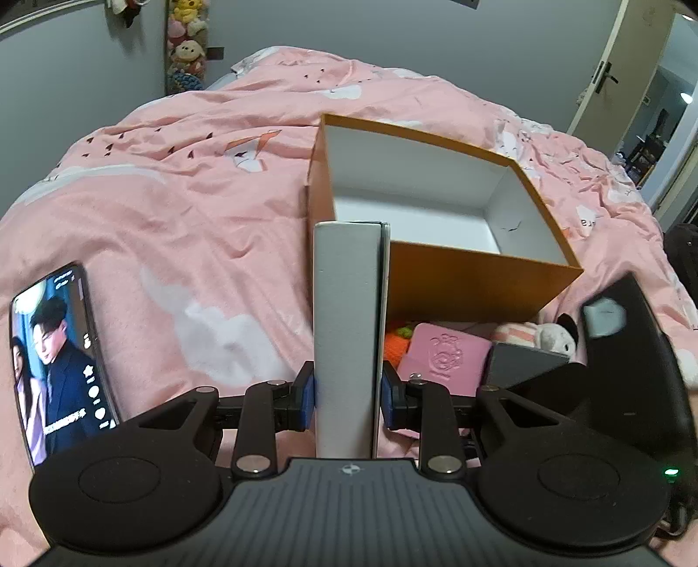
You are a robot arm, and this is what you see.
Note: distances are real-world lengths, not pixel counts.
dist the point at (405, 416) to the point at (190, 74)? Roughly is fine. 221 cm.
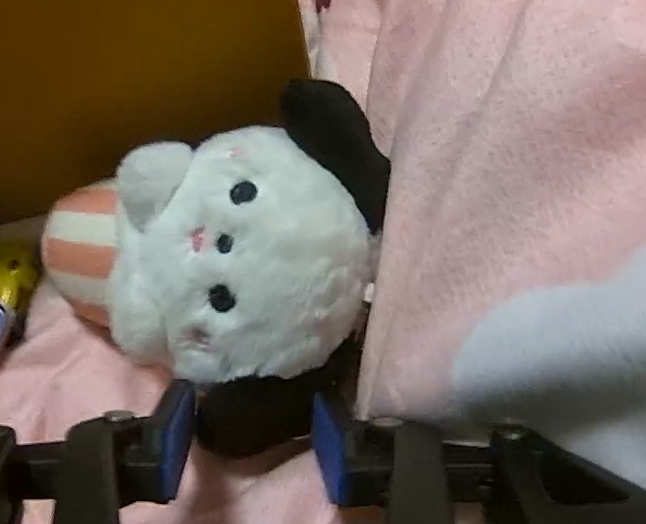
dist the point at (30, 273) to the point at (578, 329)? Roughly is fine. 20 cm.
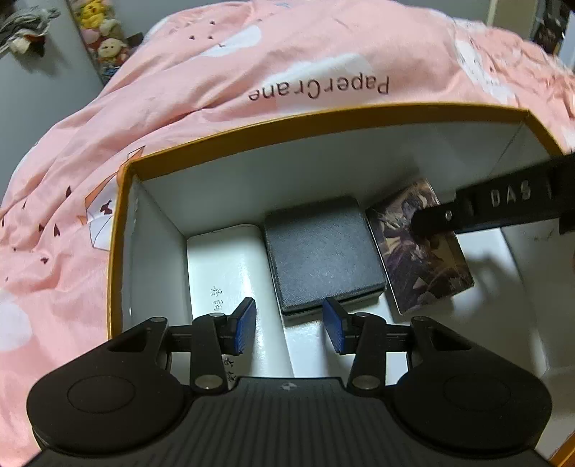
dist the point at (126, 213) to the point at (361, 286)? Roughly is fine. 15 cm.
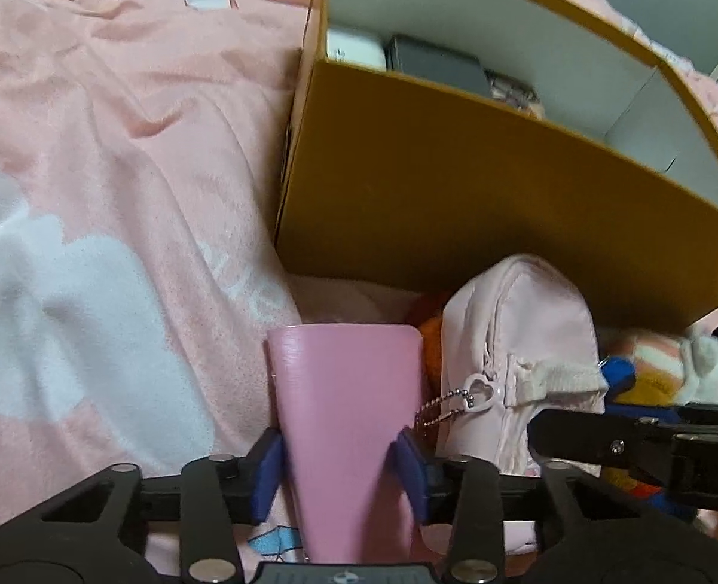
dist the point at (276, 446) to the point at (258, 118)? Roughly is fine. 18 cm.
